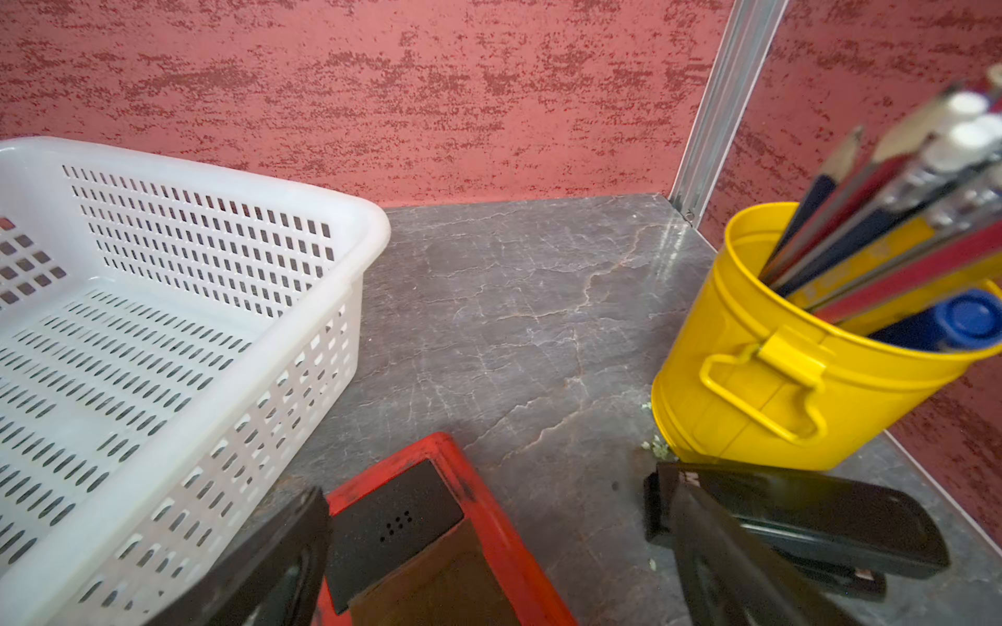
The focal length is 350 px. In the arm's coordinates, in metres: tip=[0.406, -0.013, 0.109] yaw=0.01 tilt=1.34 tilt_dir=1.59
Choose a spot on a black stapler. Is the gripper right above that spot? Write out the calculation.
Black stapler: at (854, 531)
Going straight down, the gripper lands at: (501, 584)
Gap right in the image ≈ 0.140 m
Gap up in the image ≈ 0.015 m
Image right, in the arm's axes = (cos(yaw), sin(yaw)) = (cos(0.01), sin(0.01)) = (1.000, 0.010)
Image up, in the arm's axes = (-sin(yaw), cos(yaw)) = (-0.010, 1.000)
Move = gap right × image right + gap up × image up = 0.140 × (1.000, 0.010) + 0.015 × (-0.010, 1.000) = (0.140, 0.016) m
Target = tip + move = (0.406, -0.013) + (0.140, 0.016) = (0.546, 0.003) m
Length of the move = √(0.140² + 0.016²) = 0.141 m
Lined up (within 0.02 m)? 0.141 ≥ 0.02, so no
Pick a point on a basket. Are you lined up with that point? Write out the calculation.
Basket: at (182, 272)
Going straight down, the gripper lands at: (501, 584)
Gap right in the image ≈ -0.252 m
Gap up in the image ≈ 0.187 m
Image right, in the arm's axes = (cos(yaw), sin(yaw)) = (cos(0.01), sin(0.01)) = (1.000, 0.010)
Image up, in the arm's axes = (-sin(yaw), cos(yaw)) = (-0.010, 1.000)
Move = gap right × image right + gap up × image up = -0.252 × (1.000, 0.010) + 0.187 × (-0.010, 1.000) = (-0.254, 0.184) m
Target = tip + move = (0.406, -0.013) + (-0.254, 0.184) = (0.152, 0.171) m
Length of the move = √((-0.254)² + 0.184²) = 0.314 m
Lined up (within 0.02 m)? 0.314 ≥ 0.02, so no
